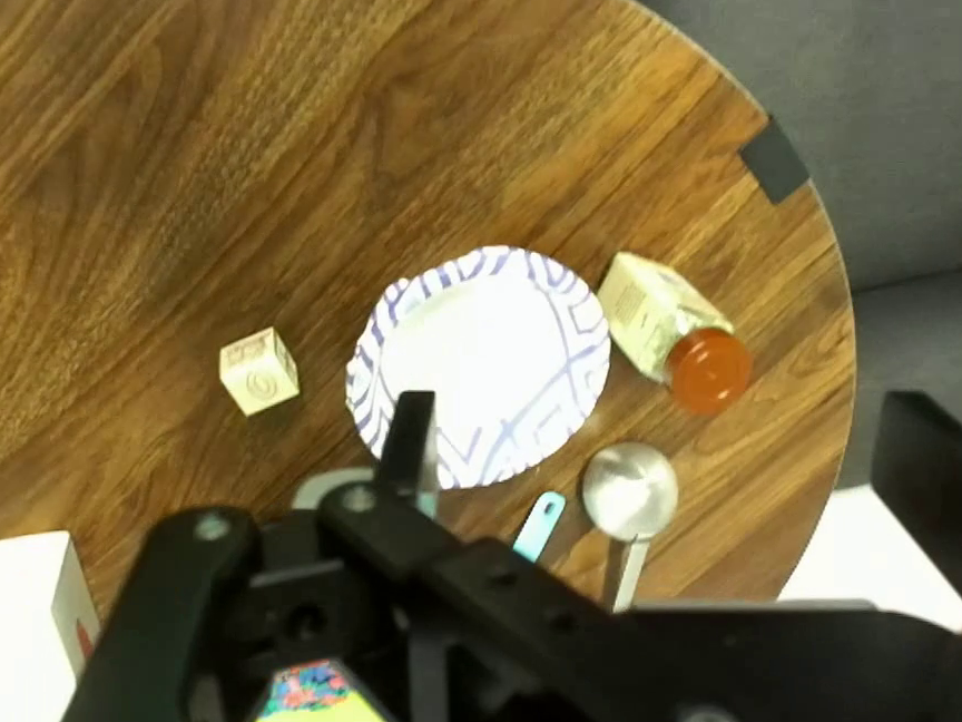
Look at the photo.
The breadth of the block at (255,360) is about four centimetres.
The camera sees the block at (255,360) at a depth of forty-two centimetres.
